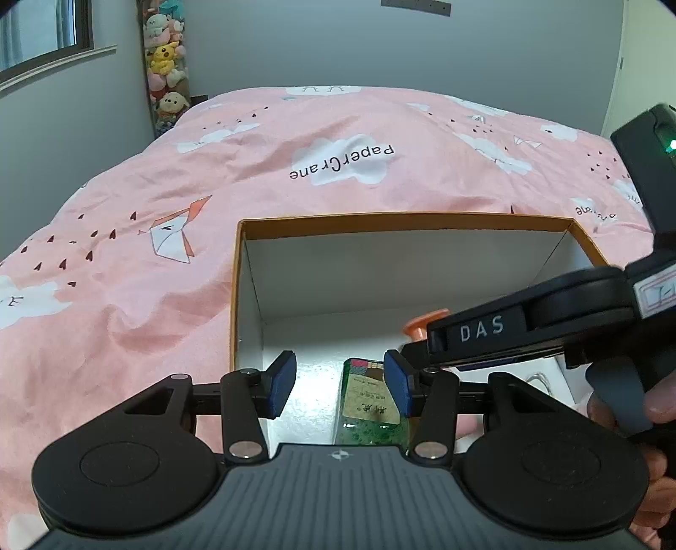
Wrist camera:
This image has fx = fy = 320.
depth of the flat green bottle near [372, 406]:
18.8cm
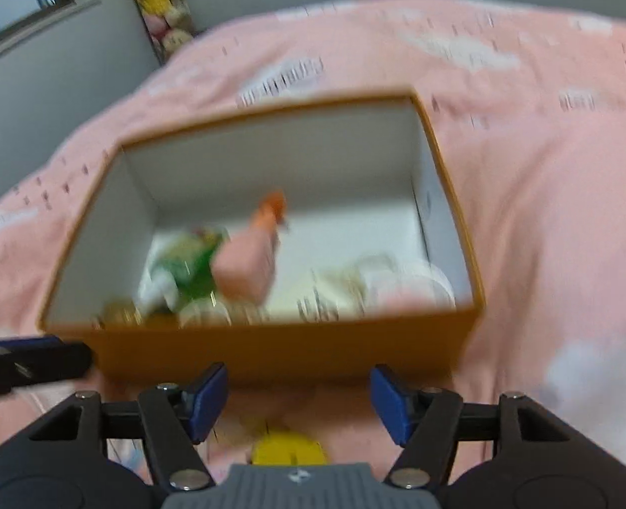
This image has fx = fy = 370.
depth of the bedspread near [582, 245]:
19.6cm
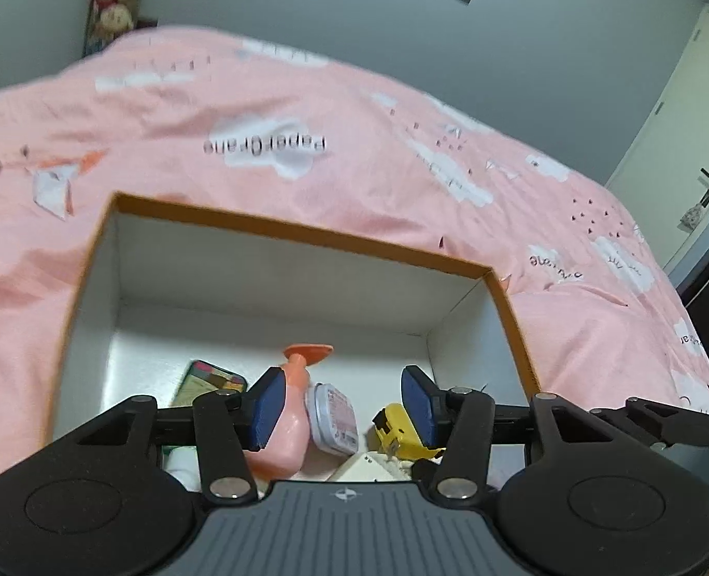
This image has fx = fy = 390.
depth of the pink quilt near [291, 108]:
52.3cm
